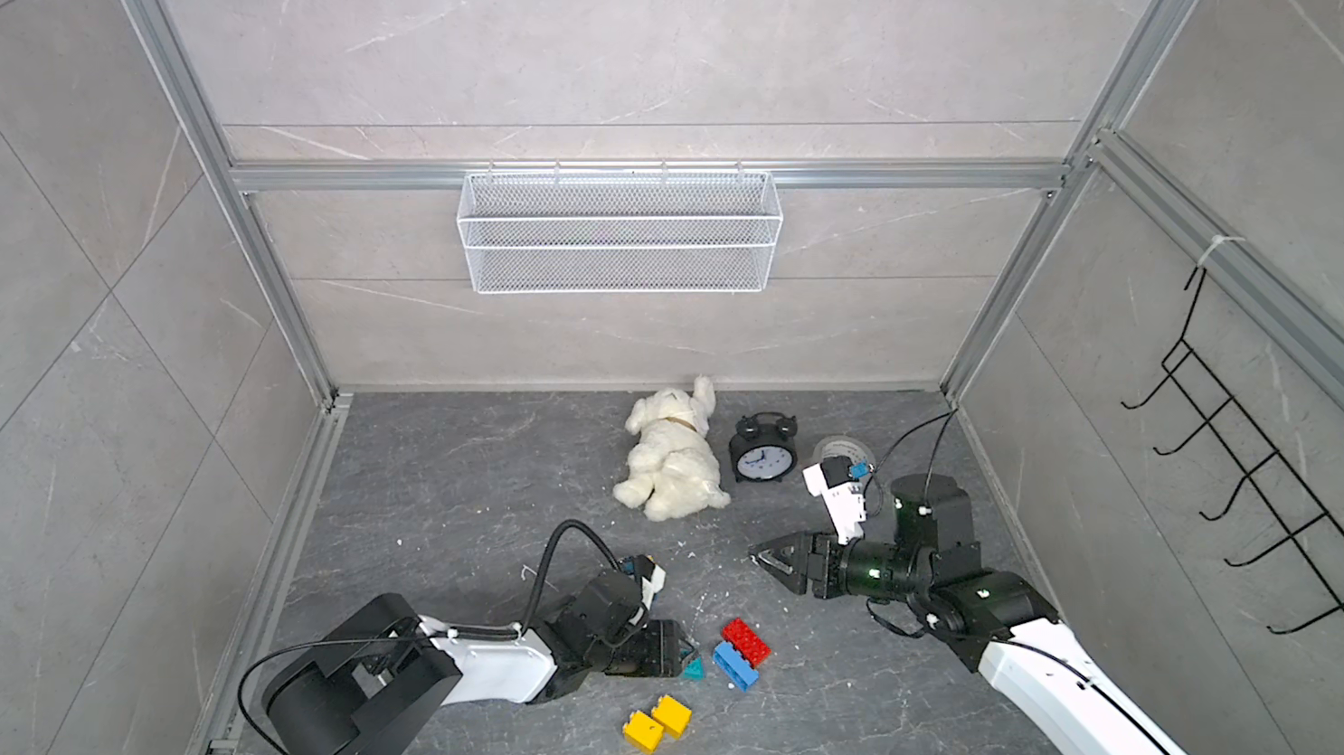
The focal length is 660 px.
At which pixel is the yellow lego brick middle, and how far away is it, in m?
(675, 718), 0.831 m
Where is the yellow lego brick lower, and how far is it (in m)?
(646, 732), 0.818 m
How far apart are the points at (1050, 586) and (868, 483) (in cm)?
55.9
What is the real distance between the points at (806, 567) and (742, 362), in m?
0.617
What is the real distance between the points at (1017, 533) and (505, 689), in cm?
92.0
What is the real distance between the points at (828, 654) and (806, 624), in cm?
5.0
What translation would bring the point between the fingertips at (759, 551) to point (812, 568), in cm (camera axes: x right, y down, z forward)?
3.7, 0.5, -7.9
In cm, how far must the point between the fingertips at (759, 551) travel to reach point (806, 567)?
9.2
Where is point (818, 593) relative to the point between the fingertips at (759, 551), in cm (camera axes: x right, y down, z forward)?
3.8, 2.7, -9.9
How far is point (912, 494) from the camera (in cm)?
60.9
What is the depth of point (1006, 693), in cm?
53.4
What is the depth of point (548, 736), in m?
0.845
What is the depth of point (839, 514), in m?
0.697
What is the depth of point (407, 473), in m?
1.119
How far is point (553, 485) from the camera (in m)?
1.092
